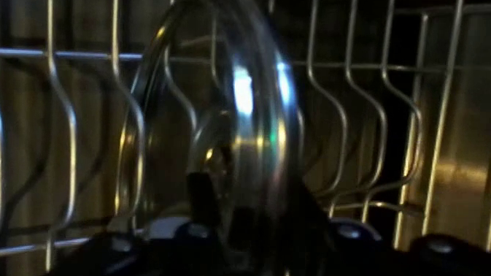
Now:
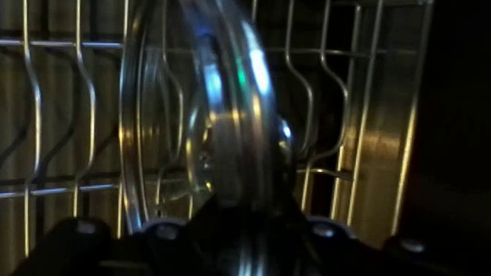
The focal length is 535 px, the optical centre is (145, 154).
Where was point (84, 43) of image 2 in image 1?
[119, 54]
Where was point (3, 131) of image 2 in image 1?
[15, 167]
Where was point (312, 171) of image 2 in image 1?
[371, 205]
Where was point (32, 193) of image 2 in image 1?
[55, 245]
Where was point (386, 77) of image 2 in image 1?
[464, 96]
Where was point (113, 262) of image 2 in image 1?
on the gripper
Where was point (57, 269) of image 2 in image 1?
on the gripper
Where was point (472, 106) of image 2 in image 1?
out of view
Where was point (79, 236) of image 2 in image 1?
on the gripper
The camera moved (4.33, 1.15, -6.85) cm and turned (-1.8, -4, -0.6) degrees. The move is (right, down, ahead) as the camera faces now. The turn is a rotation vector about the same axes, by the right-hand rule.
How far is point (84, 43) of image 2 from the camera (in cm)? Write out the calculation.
In image 1: (119, 54)
Lens distortion: small
Without the rotation = (119, 54) rotated by (1.8, 4, 0.6) degrees = (157, 37)
Disparity in x = 157 - 84 = 73 px
Pixels from centre = 157 - 145 = 12 px
Depth = (focal length × move right - pixels from centre × move ahead) / disparity = (535 × 4.33 - 12 × (-6.85)) / 73 = (2316.55 - (-82.2)) / 73 = 2398.75 / 73 = 32.9 cm
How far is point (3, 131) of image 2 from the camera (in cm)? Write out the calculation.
In image 1: (15, 167)
Lens distortion: small
Without the rotation = (15, 167) rotated by (1.8, 4, 0.6) degrees = (54, 149)
Disparity in x = 54 - 3 = 51 px
Pixels from centre = 54 - 145 = -91 px
Depth = (focal length × move right - pixels from centre × move ahead) / disparity = (535 × 4.33 - (-91) × (-6.85)) / 51 = (2316.55 - 623.35) / 51 = 1693.2 / 51 = 33.2 cm
